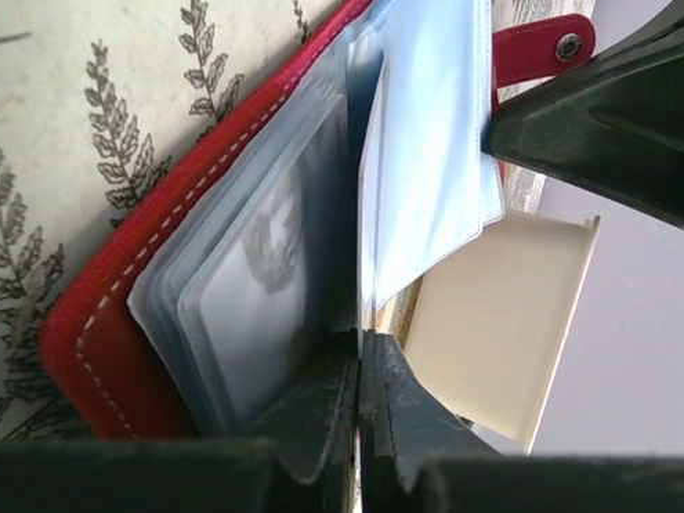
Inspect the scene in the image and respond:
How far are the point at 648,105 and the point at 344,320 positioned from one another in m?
0.118

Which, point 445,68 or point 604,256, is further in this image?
point 604,256

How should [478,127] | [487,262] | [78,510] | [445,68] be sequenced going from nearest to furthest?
[78,510], [445,68], [478,127], [487,262]

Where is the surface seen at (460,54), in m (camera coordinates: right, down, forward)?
(0.034, -0.057, 0.168)

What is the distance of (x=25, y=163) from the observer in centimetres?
6.6

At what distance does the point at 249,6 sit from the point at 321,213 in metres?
0.043

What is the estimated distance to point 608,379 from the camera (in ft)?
2.465

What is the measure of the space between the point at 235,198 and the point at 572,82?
0.131m

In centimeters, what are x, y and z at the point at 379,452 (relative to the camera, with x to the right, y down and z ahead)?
(0.5, 2.4, 7.2)

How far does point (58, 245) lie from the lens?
0.241 feet

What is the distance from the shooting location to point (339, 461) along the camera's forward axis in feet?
0.233

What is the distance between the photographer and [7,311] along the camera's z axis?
0.069 metres

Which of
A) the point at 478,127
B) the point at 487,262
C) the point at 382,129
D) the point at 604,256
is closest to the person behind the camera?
the point at 382,129

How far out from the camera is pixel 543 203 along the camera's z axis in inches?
30.06

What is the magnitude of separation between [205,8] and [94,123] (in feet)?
0.082

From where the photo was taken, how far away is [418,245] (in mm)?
181

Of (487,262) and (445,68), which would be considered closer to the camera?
(445,68)

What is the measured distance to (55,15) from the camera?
0.213ft

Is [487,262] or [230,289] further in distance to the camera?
[487,262]

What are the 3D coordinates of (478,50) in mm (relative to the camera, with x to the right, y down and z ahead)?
(40, -61, 174)

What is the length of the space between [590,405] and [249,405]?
76.6 centimetres

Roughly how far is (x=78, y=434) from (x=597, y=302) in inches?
29.91

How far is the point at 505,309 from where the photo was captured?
0.730ft
